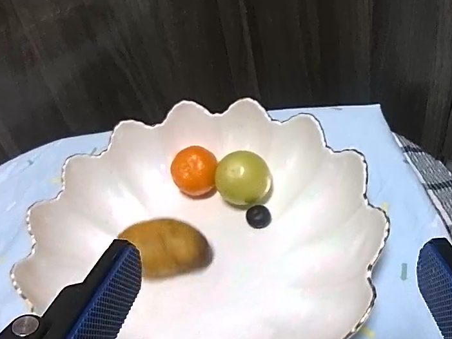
### If a spotlight sweeping sideways lit the brown oval fruit at (x=170, y=245) first and then the dark blueberry, which way was it moving, right or left?
Right

### Making a two-panel strip of the brown oval fruit at (x=170, y=245) and the dark blueberry arranged as they are in the photo, which panel goes on the right, the brown oval fruit at (x=170, y=245) or the dark blueberry?
The dark blueberry

